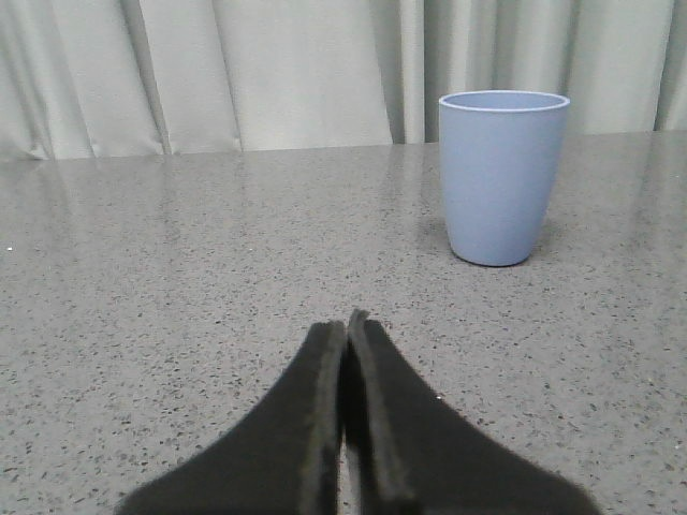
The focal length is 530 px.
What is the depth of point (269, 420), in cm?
7.6
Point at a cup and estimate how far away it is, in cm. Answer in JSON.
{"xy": [499, 136], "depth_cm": 30.3}
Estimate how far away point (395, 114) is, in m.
0.674
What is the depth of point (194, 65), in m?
0.608
